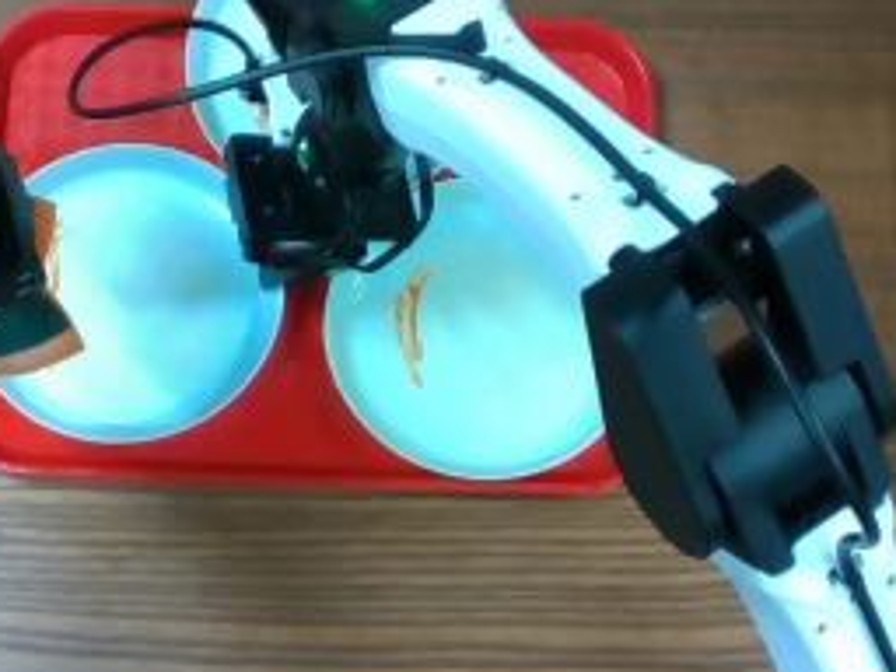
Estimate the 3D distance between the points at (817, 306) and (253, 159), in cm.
36.8
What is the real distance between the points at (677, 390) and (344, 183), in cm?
29.7
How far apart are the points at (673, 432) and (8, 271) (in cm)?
30.5
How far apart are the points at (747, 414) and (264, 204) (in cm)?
33.7
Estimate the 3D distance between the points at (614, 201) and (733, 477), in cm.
10.9
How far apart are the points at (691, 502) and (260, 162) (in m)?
0.360
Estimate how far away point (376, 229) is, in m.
0.860
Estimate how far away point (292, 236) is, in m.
0.838
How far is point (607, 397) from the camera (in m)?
0.596
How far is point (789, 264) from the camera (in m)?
0.560
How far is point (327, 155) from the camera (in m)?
0.804
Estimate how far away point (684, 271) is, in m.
0.581
